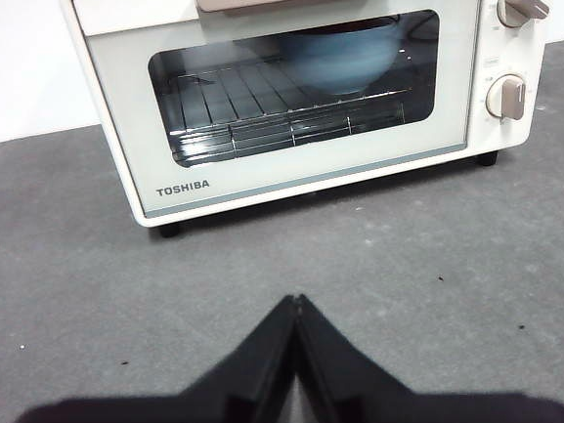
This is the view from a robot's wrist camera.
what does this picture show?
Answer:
It shows a robot gripper's view of a white countertop oven on a gray surface, with a blue bowl behind the oven's glass.
how far point (384, 230) from the blue bowl near (341, 58)
Give it in cm. Roughly is fine.
Answer:
Around 14 centimeters
how far away is point (502, 36) from the camera in this shot
Give it in cm. Roughly is fine.
Answer:
Around 36 centimeters
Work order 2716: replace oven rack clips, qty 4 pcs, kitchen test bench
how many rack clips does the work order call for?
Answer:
4 pcs
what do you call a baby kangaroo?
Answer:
A baby kangaroo is called a joey.
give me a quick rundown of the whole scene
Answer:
A white Toshiba toaster oven stands on a speckled dark gray surface, with a blue bowl visible through its glass window near a wire rack. Two beige knobs are on its right side. Dark, blurry gripper parts show at the bottom of the frame.
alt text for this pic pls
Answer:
A white toaster oven with a blue bowl inside, sitting on a dark gray surface.
